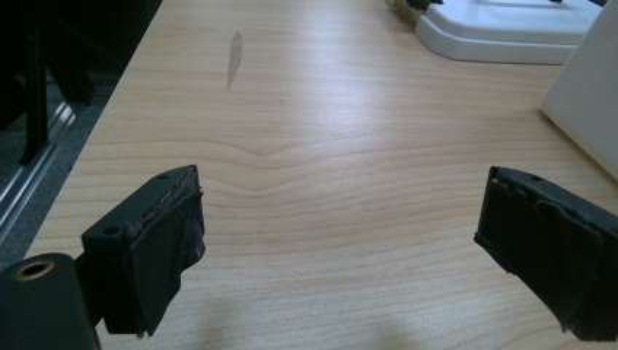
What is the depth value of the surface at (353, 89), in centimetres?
28.0
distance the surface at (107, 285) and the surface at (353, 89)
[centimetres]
25.1
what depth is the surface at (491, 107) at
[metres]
0.283
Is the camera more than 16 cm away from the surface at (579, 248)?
no
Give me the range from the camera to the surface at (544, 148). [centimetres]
24.6
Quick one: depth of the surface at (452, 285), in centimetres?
15.5
